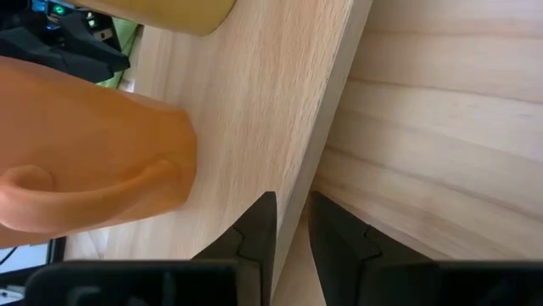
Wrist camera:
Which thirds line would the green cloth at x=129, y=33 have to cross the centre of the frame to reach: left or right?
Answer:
Right
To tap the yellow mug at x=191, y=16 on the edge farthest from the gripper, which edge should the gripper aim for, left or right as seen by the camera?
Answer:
Left
